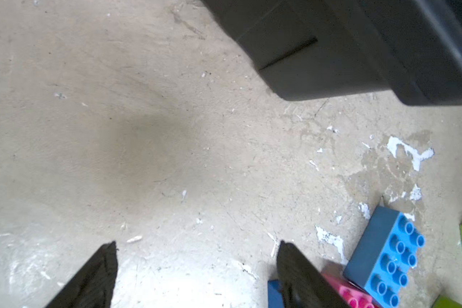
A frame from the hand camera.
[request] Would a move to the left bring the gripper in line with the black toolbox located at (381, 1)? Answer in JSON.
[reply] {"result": false}
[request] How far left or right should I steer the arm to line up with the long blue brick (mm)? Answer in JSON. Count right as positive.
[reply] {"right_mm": 139}
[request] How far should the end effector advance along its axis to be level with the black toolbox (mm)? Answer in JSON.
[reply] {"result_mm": 22}
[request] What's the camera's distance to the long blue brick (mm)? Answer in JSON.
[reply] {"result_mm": 182}
